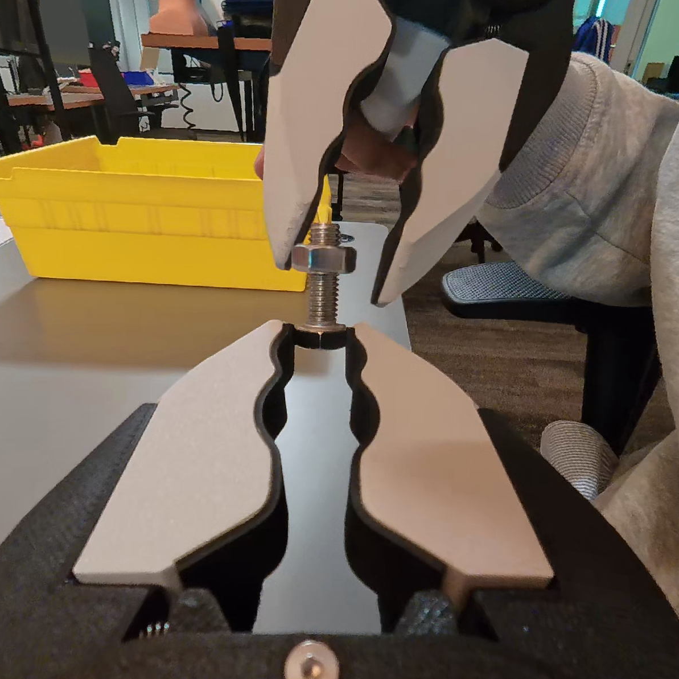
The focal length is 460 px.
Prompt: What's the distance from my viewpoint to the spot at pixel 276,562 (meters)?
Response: approx. 0.076 meters

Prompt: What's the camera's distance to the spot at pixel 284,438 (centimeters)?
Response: approx. 26.2 centimeters

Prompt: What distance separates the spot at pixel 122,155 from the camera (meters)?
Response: approx. 0.556 meters

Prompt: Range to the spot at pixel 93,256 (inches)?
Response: approx. 16.5 inches

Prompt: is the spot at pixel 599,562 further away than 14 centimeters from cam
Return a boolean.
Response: false

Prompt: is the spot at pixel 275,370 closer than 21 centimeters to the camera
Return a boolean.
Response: true

